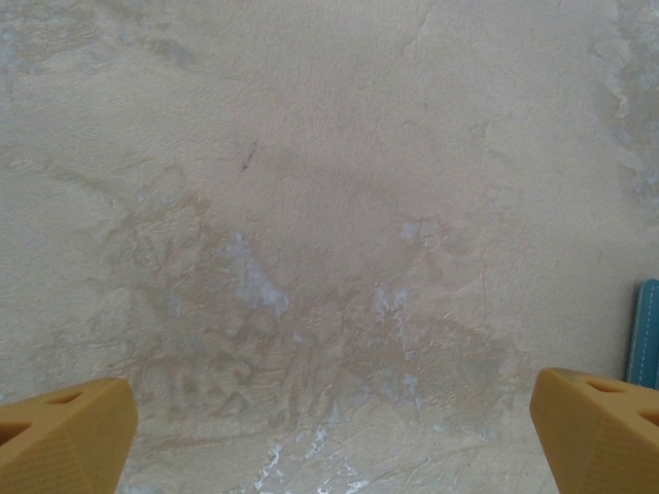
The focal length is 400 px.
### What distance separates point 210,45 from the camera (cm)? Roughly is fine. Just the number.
17

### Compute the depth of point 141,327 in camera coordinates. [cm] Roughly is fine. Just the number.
14

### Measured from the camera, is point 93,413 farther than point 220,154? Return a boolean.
false

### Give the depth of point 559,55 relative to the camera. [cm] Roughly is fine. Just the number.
21

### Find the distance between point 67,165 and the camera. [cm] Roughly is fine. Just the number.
15

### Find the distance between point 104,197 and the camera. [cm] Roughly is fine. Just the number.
15

